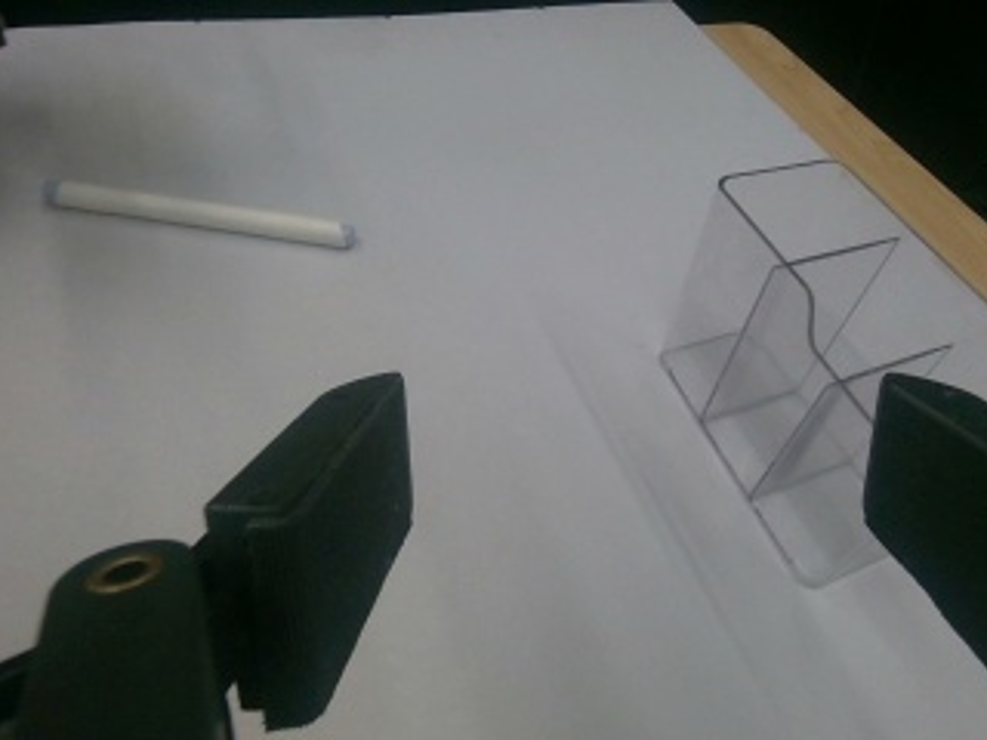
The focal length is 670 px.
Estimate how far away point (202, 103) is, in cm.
39.9
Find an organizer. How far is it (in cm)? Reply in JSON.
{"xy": [778, 331], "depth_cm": 23.5}
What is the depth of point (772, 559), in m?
0.268
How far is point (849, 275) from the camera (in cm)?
25.6
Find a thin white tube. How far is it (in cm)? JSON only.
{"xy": [78, 195], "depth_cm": 32.6}
